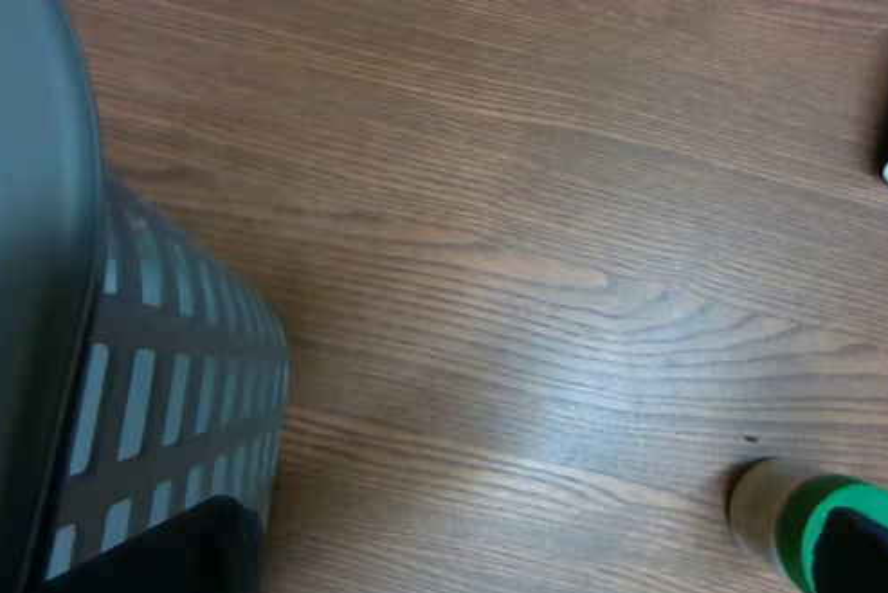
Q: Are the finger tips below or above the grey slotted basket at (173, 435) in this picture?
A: below
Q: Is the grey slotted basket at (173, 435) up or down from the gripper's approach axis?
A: down
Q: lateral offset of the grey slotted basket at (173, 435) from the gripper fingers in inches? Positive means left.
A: +4.1
